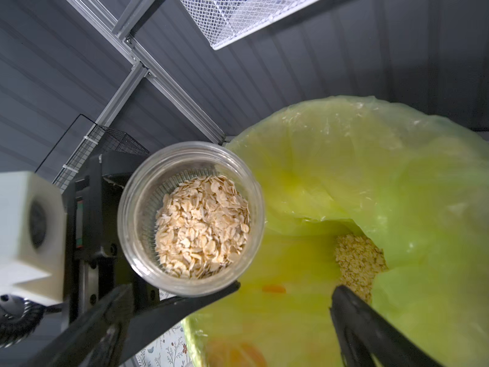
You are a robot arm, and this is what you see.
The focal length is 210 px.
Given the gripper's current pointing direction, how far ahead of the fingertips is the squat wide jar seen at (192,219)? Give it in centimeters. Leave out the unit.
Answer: 4.2
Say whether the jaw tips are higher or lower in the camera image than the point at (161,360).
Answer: higher
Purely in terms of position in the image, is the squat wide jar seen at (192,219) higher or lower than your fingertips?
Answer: higher
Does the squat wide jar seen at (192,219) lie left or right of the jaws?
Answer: left
